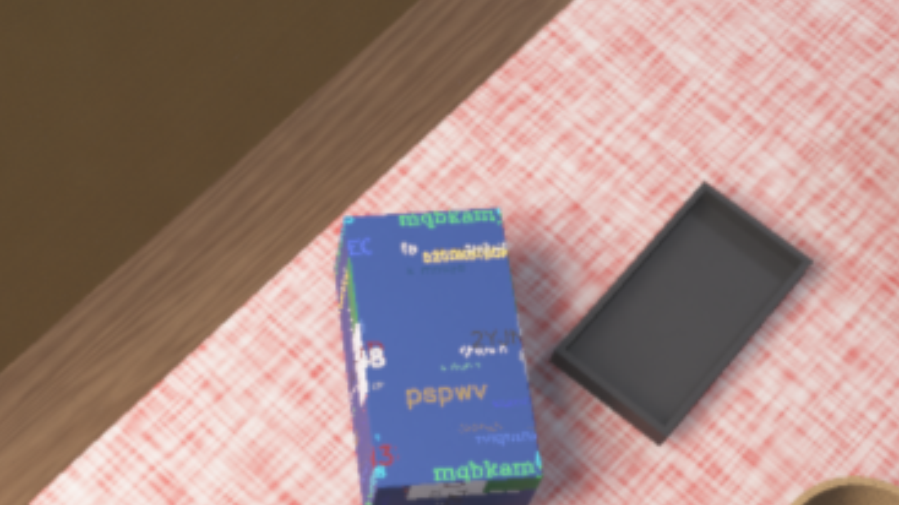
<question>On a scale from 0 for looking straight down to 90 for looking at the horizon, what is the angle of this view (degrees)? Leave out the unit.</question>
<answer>28</answer>
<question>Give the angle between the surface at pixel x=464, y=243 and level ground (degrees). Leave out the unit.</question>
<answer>0</answer>
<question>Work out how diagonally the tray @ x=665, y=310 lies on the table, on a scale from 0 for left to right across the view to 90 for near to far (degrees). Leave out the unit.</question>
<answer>52</answer>
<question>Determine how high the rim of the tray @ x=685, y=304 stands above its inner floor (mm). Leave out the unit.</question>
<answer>12</answer>
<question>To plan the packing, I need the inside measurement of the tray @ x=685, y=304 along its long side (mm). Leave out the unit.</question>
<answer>136</answer>
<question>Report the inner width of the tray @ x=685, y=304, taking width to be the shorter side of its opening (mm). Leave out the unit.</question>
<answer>69</answer>
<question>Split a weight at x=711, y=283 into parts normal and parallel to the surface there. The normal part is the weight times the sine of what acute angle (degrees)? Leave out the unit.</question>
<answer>90</answer>
